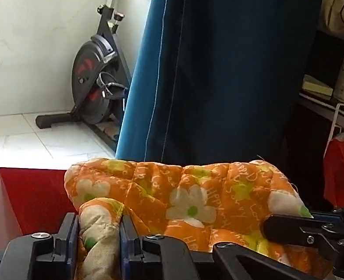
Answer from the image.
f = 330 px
Question: What is the depth value of the blue curtain near (225, 22) (centimeters)? Round it. Just the number.
Answer: 47

Question: how far away is the open red strawberry box near (23, 203) from the camera in this shot
Use centimeters. Round it. Just the number.
Answer: 36

Question: Who's closer to the camera, the point at (105, 225) or the point at (15, 20)?
Answer: point at (105, 225)

Question: I want to know how far the point at (34, 138) is from the camera. Use centimeters. Round it. Just the number.
Answer: 170

Question: Estimate how far the point at (270, 202) lies from the open red strawberry box near (23, 203) in the physical scene. Use centimeters. Round it. Just the number.
Answer: 28

Question: How far would I have to move to get from the blue curtain near (225, 22) to the point at (34, 138) in a straight line (centimeters)? Round it. Just the number.
Answer: 150

